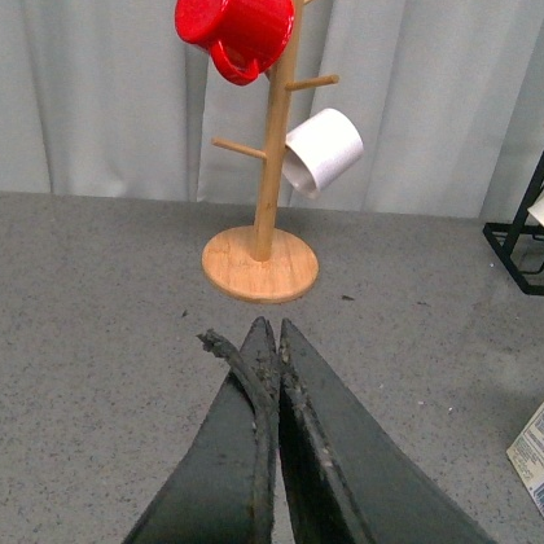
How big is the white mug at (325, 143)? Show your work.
Physical size ~ 9.0 cm
Edge pixels: (287, 179), (350, 121)
Size in pixels = sqrt((350 - 287)**2 + (179 - 121)**2) = 86 px
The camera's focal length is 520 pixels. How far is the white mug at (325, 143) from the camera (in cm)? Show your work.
Distance = focal length * physical size / size in pixels = 520 * 9.0 / 86 = 54.4 cm
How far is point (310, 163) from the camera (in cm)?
48.9
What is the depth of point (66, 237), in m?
0.604
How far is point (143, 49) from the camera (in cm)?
58.3
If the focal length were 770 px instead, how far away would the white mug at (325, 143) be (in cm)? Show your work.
Distance = focal length * physical size / size in pixels = 770 * 9.0 / 86 = 80.6 cm
